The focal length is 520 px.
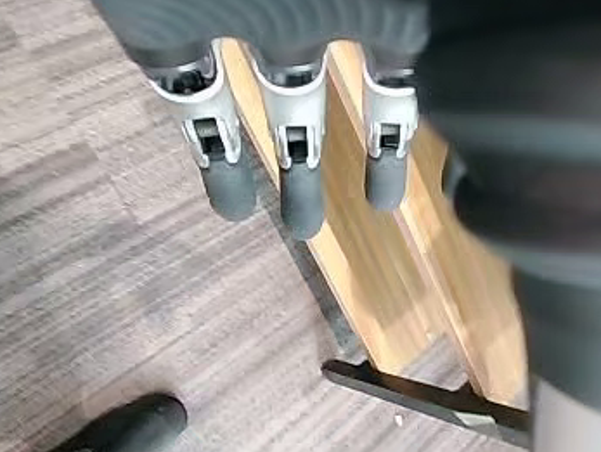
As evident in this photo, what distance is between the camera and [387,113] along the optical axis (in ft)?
0.477

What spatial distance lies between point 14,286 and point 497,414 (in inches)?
18.66

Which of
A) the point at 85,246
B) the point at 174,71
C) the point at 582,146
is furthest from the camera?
the point at 85,246

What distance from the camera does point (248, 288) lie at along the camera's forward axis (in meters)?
0.647

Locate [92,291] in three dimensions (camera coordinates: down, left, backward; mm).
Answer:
(71, 217, -565)

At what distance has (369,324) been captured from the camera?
1.988 feet

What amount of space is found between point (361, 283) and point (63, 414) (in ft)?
1.137

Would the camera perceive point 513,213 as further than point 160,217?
No

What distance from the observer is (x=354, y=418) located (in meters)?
0.700

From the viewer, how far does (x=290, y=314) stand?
66.9cm

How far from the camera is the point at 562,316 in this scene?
5.4cm

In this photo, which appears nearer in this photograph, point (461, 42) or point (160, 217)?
point (461, 42)

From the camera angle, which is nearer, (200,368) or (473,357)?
(473,357)

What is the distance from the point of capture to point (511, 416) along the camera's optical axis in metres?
0.417

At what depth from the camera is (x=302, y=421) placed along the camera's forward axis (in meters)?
0.662

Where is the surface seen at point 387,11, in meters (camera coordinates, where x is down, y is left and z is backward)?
(-0.026, -0.011, -0.069)

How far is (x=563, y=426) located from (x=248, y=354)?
0.603 meters

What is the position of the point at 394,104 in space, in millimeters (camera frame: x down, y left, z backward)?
(-31, -25, -143)

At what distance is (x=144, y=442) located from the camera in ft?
1.797

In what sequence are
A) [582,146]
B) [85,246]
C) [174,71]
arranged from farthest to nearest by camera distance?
1. [85,246]
2. [174,71]
3. [582,146]

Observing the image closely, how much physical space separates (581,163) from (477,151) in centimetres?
1.1

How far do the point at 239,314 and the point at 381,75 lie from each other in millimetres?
533
